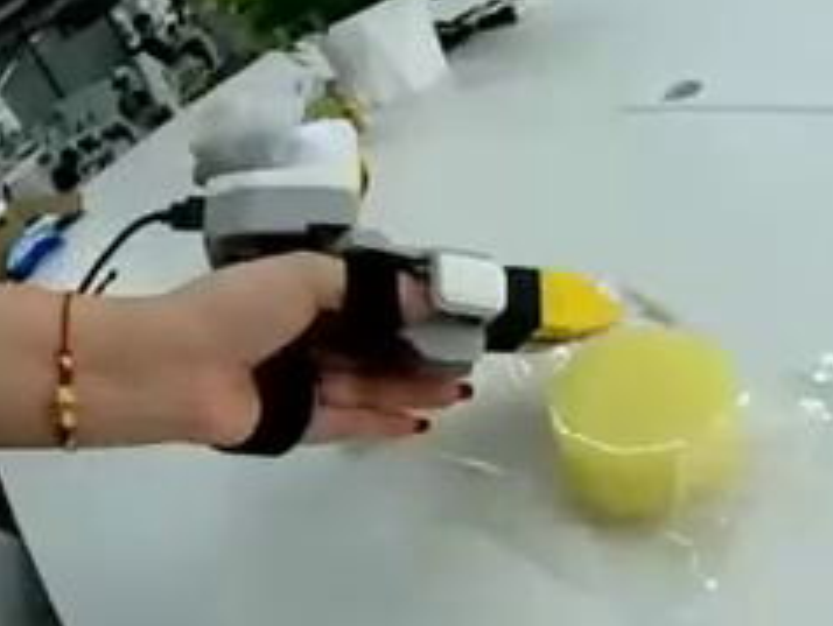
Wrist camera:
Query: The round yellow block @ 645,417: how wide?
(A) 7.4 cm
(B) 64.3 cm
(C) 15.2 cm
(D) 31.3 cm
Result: (A)
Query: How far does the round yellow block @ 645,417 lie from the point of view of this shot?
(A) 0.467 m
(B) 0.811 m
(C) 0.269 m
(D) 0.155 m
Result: (C)
